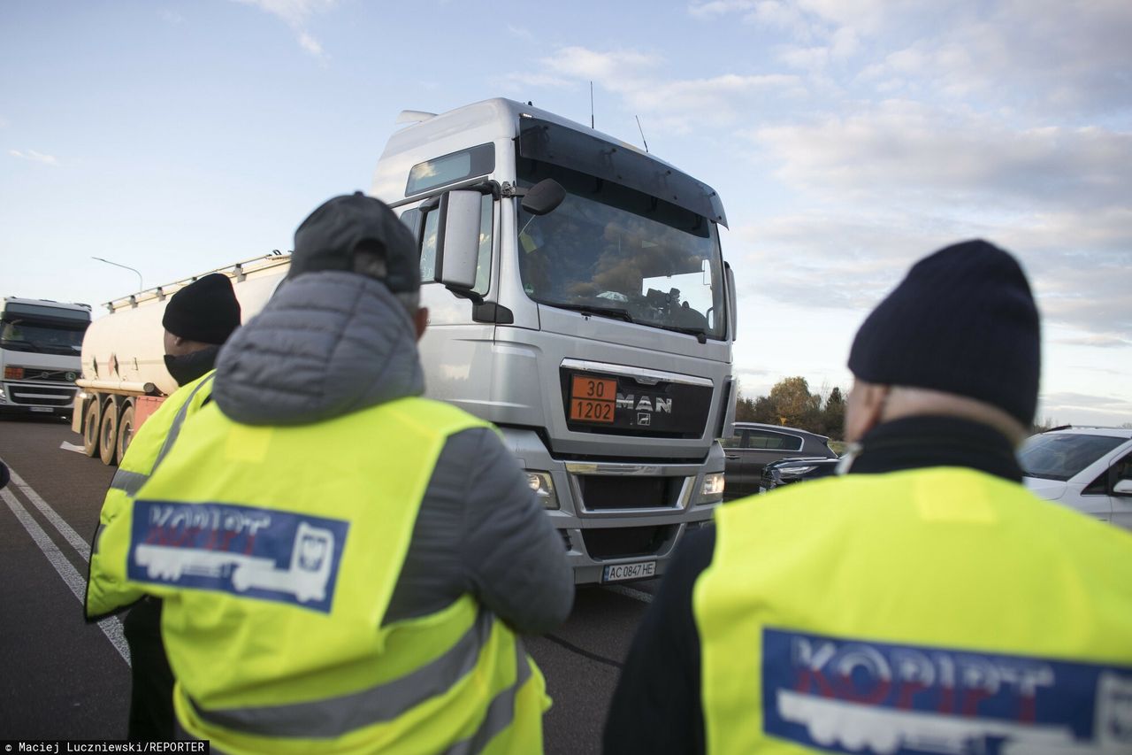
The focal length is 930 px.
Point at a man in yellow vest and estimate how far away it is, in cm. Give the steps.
Pixel: (344, 529)
Edges: (303, 221), (376, 747)
Span in pixels = √((376 − 303)² + (747 − 221)²) = 531 px
Actual span ≈ 84.6 cm
Depth = focal length × actual span / span in pixels = 930 × 84.6 / 531 = 148.2 cm
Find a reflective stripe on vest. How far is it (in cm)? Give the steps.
Pixel: (360, 701)
Edges: (201, 718), (523, 663)
Span in pixels = √((523 − 201)² + (718 − 663)²) = 327 px
Actual span ≈ 50.9 cm
Depth = focal length × actual span / span in pixels = 930 × 50.9 / 327 = 144.8 cm
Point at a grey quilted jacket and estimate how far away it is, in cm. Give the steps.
Pixel: (471, 469)
Edges: (271, 299), (559, 622)
Span in pixels = √((559 − 271)² + (622 − 299)²) = 433 px
Actual span ≈ 69.6 cm
Depth = focal length × actual span / span in pixels = 930 × 69.6 / 433 = 149.5 cm
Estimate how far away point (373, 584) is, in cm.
140.6
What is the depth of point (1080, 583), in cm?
109.5
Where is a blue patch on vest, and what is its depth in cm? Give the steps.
Pixel: (238, 550)
Edges: (132, 539), (340, 561)
Span in pixels = √((340 − 132)² + (561 − 539)²) = 209 px
Actual span ≈ 33.5 cm
Depth = focal length × actual span / span in pixels = 930 × 33.5 / 209 = 149.1 cm
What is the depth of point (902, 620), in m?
1.105
